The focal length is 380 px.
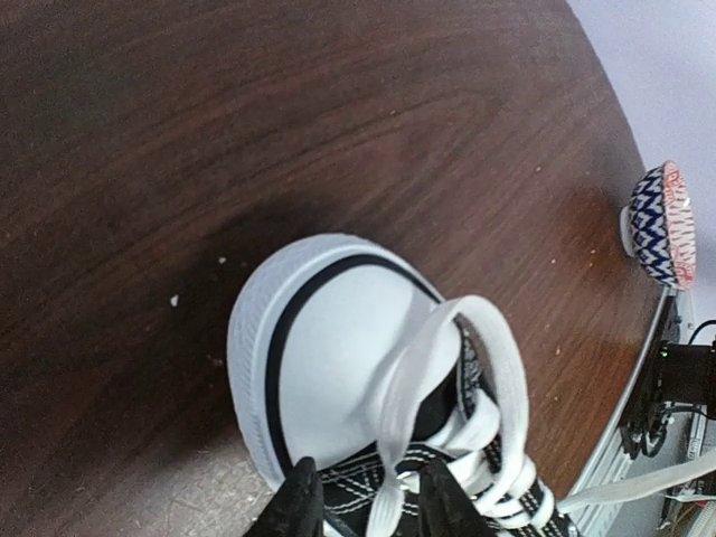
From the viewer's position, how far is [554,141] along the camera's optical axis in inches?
9.20

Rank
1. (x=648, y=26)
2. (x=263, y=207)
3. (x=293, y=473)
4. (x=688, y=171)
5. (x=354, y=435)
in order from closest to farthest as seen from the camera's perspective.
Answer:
1. (x=293, y=473)
2. (x=354, y=435)
3. (x=263, y=207)
4. (x=648, y=26)
5. (x=688, y=171)

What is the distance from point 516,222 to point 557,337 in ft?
0.267

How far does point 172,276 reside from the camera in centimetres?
11.4

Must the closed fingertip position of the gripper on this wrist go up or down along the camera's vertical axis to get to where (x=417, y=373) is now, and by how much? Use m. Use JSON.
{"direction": "up", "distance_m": 0.027}

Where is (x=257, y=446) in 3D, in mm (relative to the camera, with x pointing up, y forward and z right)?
(-49, 100, -32)

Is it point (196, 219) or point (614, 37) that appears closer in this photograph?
point (196, 219)

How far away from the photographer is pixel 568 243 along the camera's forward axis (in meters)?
0.233

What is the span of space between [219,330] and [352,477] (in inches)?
2.57

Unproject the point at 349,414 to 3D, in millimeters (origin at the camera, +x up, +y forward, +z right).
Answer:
(-38, 102, -5)

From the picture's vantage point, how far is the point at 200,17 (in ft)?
0.388

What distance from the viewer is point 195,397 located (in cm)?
11.6

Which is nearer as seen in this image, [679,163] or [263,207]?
[263,207]

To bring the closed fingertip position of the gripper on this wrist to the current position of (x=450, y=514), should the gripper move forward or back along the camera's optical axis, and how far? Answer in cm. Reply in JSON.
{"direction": "back", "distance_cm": 2.9}

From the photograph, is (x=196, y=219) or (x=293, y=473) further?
(x=196, y=219)

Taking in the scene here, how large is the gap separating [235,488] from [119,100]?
148 mm

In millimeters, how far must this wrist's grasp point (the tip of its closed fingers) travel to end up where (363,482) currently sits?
16

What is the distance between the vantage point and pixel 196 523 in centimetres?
11.0

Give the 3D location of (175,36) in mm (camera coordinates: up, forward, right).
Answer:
(96, 114, -76)

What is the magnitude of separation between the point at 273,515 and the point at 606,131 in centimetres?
38.5

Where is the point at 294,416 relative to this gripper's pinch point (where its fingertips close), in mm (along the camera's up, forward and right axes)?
(16, 4, -21)

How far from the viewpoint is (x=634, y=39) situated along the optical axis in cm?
29.2

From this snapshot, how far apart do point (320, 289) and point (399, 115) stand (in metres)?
0.107

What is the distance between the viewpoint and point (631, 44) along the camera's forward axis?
29.6cm

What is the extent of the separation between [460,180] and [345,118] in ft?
0.220

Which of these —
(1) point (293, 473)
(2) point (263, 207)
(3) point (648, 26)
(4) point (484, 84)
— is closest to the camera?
(1) point (293, 473)

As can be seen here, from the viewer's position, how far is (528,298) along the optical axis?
0.205m
